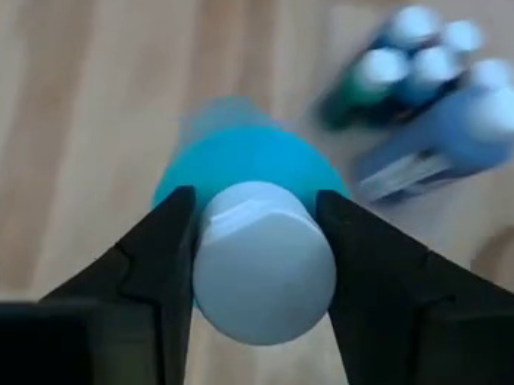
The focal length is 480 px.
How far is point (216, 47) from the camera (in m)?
0.43
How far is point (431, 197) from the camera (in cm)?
40.6
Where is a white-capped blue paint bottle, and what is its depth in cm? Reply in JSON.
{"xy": [462, 139], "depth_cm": 27.7}
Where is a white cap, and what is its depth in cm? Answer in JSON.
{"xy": [263, 263], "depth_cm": 8.7}
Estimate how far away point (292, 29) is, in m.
0.45
